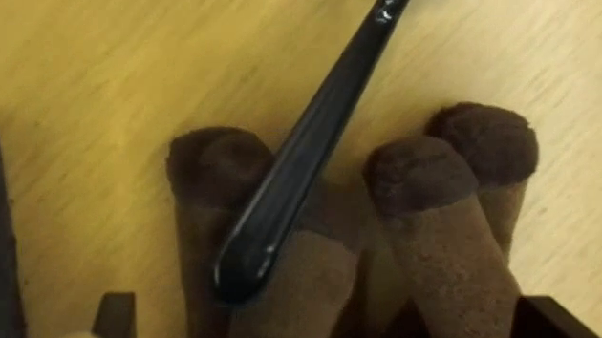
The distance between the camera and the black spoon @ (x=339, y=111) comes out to 197mm.
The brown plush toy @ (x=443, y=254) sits 198mm from the camera.
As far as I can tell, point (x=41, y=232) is 203mm from the camera.
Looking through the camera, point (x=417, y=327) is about 241mm away.
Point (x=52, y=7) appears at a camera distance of 192mm.
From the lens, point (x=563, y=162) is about 246mm away.
